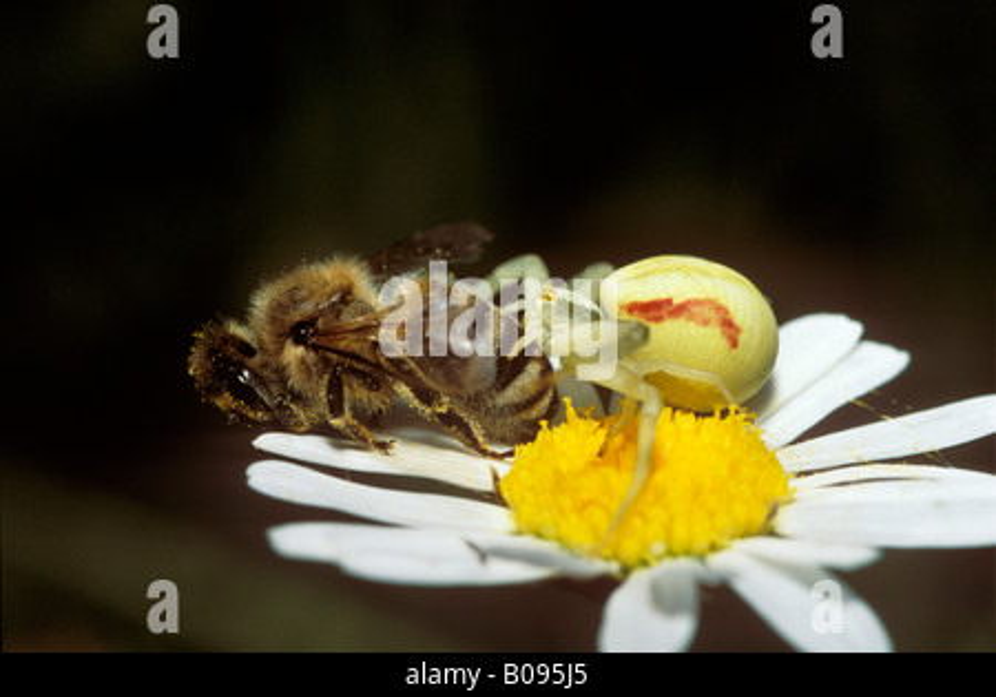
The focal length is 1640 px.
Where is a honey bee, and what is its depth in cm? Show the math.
Pixel: (348, 357)
Edges: (198, 339), (552, 375)
Span in pixels = sqrt((552 - 198)**2 + (375 - 339)**2) = 356 px
Real span ~ 1.3 cm
Distance from the camera = focal length * real span / span in pixels = 1640 * 1.3 / 356 = 6.0 cm
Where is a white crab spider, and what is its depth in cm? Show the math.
Pixel: (654, 337)
Edges: (492, 288), (773, 363)
Span in pixels = sqrt((773 - 492)**2 + (363 - 288)**2) = 291 px
Real span ~ 1.0 cm
Distance from the camera = focal length * real span / span in pixels = 1640 * 1.0 / 291 = 5.6 cm
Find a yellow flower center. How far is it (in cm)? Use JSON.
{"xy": [669, 501], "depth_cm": 5.2}
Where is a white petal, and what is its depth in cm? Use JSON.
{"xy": [399, 554], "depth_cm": 4.9}
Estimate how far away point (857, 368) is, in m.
0.066
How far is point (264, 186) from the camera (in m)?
0.080
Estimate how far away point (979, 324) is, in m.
0.081
